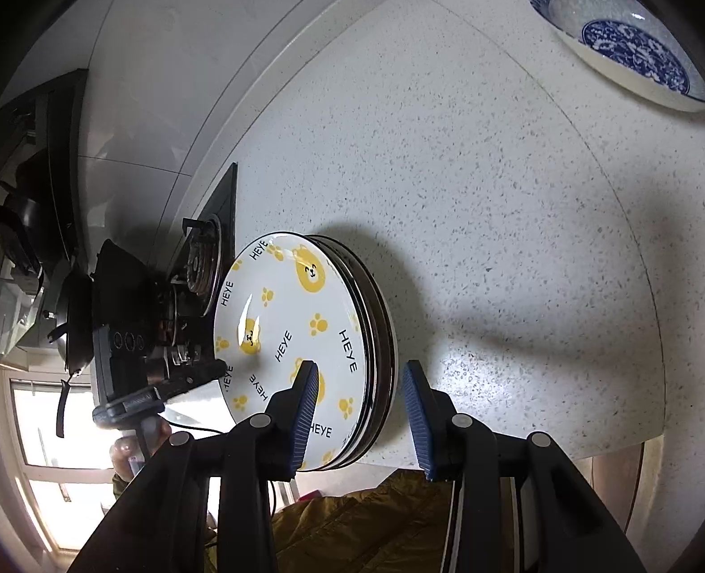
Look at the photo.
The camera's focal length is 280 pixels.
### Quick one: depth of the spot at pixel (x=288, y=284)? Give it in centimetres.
About 24.6 centimetres.

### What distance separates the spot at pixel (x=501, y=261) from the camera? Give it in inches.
About 5.7 inches from the camera.

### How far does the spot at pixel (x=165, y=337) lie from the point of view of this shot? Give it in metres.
I'd estimate 0.748 metres.

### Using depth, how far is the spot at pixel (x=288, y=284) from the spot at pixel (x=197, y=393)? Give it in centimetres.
roughly 48.3 centimetres

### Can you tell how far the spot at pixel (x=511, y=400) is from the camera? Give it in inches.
Estimated at 5.2 inches.

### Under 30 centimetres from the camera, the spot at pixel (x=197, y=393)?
nope

